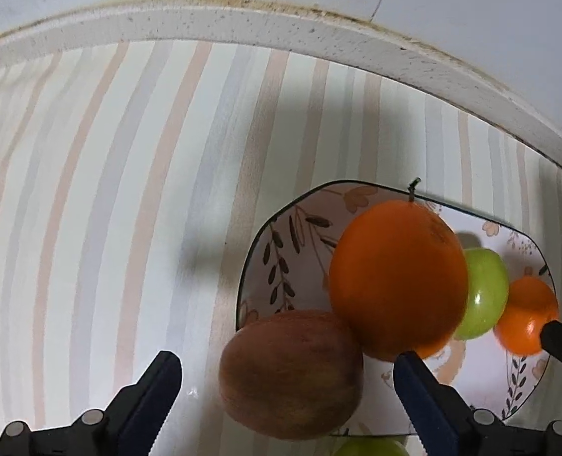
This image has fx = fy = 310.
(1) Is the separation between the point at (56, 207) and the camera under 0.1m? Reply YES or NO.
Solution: NO
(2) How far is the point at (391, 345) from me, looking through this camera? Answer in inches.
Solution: 5.0
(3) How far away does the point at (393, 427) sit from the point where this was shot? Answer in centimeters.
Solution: 15.8
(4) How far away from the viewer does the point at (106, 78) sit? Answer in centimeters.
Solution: 21.1
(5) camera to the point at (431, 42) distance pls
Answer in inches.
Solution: 7.8
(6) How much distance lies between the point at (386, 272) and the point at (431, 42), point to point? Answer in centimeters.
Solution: 20.4
